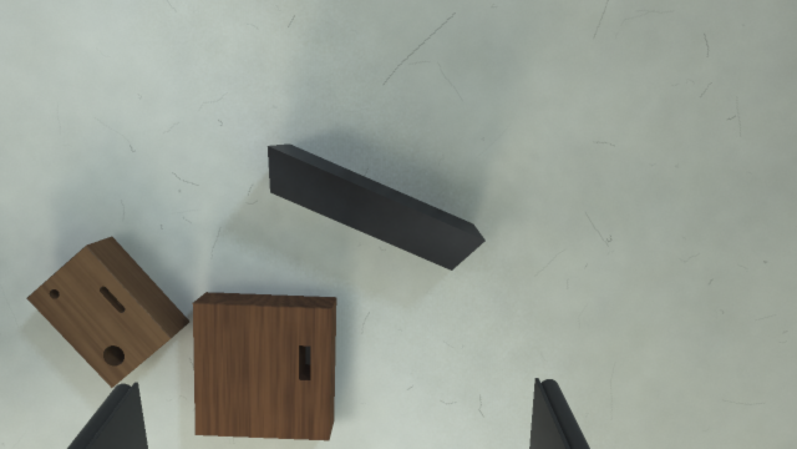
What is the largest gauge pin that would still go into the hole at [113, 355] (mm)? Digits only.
12

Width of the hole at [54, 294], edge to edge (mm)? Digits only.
5

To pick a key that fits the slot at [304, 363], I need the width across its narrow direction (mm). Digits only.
6

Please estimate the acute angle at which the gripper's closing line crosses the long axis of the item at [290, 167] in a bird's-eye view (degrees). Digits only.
24

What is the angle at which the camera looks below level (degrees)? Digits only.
81

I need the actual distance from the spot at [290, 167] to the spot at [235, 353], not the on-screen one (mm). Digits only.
110

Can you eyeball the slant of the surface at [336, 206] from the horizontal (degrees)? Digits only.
60

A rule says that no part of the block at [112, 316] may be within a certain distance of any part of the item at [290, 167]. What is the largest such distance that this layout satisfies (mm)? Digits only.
86

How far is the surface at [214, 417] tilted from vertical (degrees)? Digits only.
90

